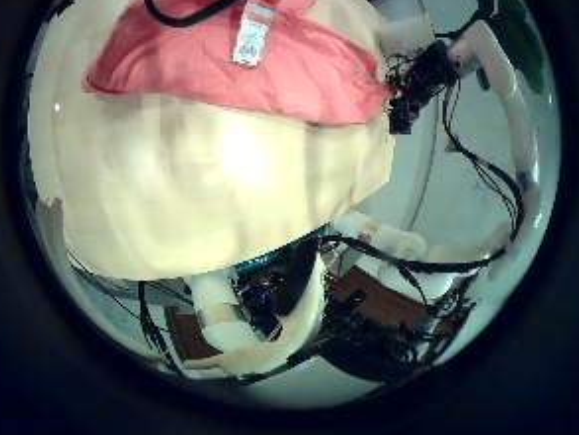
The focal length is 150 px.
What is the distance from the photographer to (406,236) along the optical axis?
1.270 ft

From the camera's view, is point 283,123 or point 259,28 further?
point 283,123

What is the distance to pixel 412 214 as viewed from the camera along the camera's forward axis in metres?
1.064

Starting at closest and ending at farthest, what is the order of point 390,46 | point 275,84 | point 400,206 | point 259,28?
1. point 259,28
2. point 275,84
3. point 390,46
4. point 400,206

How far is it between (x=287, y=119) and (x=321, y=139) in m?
0.100

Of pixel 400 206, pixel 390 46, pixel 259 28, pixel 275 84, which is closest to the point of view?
pixel 259 28

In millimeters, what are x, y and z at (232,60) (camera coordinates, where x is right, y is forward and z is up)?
(-79, 106, 183)

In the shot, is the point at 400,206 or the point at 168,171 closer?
the point at 168,171

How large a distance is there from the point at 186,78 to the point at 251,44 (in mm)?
96

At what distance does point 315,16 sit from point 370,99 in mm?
245

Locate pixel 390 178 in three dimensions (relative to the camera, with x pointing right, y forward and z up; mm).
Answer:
(806, 1061, 226)

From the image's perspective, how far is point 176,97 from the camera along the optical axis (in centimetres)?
11.9

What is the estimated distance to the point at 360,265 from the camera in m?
1.657

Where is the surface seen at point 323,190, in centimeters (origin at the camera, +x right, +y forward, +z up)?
(8.5, 38.0, 6.3)

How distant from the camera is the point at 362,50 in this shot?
17.2 centimetres

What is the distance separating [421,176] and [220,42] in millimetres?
1300

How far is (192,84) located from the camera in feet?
0.349

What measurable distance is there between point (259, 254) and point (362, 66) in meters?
0.527

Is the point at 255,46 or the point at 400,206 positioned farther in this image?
the point at 400,206

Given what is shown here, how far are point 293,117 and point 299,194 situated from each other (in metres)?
0.169

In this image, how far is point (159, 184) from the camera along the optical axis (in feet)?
0.583

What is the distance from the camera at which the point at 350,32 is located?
0.155 m

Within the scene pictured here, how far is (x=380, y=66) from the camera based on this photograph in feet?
0.884
